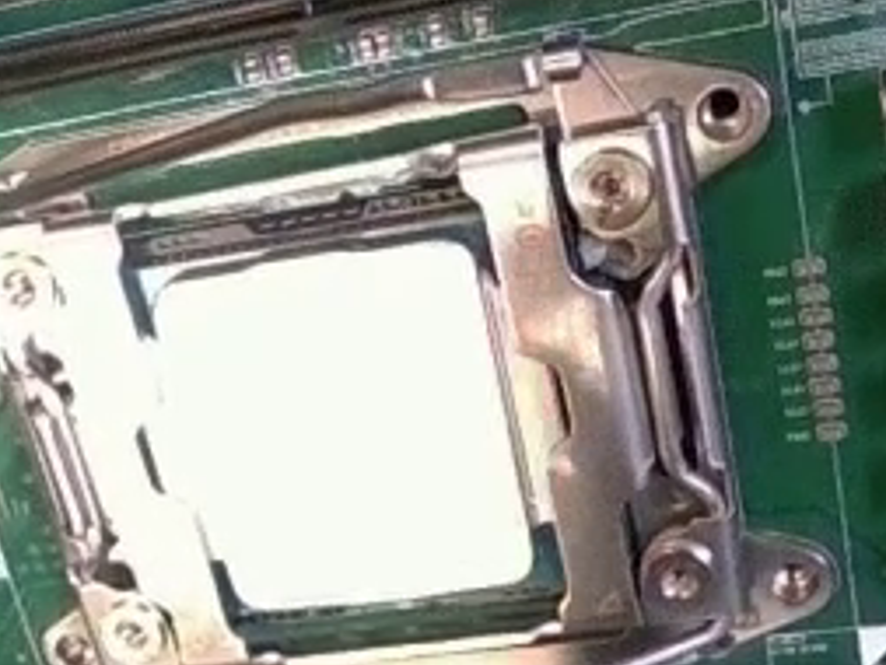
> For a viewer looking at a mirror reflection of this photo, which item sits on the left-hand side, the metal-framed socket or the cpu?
the metal-framed socket
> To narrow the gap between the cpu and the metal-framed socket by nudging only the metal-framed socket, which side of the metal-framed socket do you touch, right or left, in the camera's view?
right
